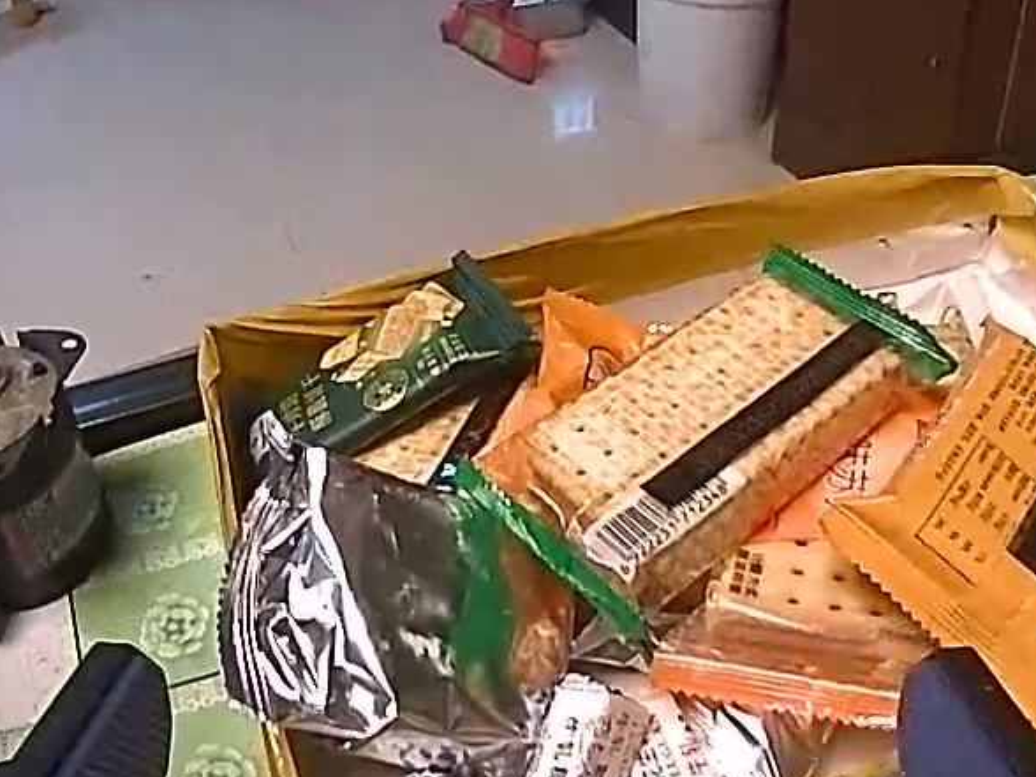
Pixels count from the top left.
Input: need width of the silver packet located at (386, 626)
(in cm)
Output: Around 7.5 centimetres
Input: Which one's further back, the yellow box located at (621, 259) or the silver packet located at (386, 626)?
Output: The yellow box
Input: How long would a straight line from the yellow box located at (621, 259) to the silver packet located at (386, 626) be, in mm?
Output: Around 161 millimetres
